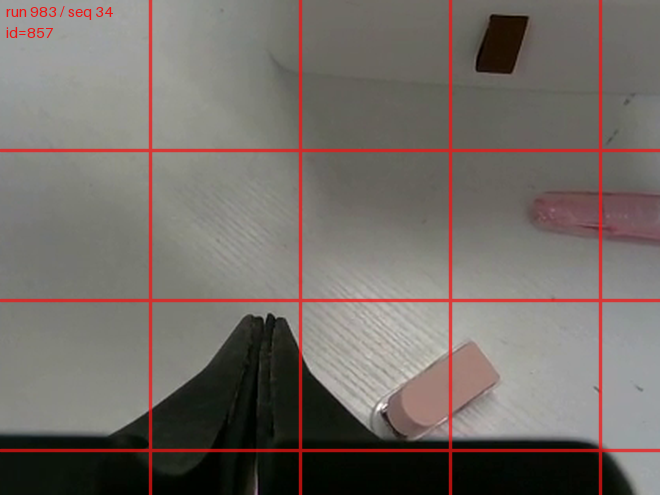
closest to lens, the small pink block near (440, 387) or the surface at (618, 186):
the small pink block near (440, 387)
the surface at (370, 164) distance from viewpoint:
373 millimeters
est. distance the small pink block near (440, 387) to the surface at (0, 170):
286 millimeters
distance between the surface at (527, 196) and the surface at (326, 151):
121 millimeters
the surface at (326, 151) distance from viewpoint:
375 millimeters
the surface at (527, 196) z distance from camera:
368 millimeters
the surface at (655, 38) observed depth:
351 millimeters
